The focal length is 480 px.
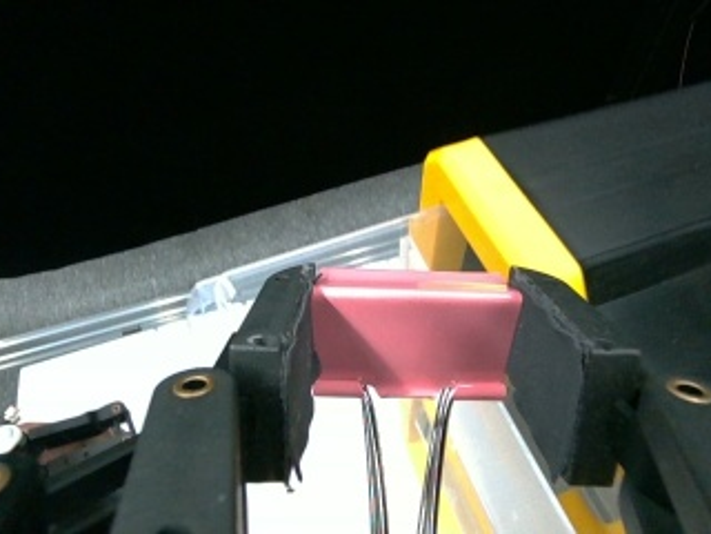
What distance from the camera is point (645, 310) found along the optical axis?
0.127 m

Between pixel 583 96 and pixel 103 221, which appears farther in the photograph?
pixel 583 96

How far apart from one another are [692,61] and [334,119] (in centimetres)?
85.4

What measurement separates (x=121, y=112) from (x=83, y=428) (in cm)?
81.3

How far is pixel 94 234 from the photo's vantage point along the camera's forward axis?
1.184 m

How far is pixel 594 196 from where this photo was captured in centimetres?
14.2

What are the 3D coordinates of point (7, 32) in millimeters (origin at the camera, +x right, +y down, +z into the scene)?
(-557, -376, 779)

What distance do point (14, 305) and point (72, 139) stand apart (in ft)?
1.823

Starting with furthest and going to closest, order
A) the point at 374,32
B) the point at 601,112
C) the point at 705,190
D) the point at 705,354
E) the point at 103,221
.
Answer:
the point at 103,221 > the point at 374,32 > the point at 601,112 > the point at 705,190 > the point at 705,354

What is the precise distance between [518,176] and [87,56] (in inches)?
36.57

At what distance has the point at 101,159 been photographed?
101.6 centimetres

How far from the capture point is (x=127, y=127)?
97.8 centimetres

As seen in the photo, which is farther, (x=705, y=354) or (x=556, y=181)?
(x=556, y=181)

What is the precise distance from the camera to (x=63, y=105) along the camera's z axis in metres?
0.899

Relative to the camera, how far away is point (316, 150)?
117.4cm

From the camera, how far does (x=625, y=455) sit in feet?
0.226

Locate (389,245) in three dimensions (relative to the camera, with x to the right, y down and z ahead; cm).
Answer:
(1.2, -0.7, 17.1)

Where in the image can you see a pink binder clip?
(409,323)
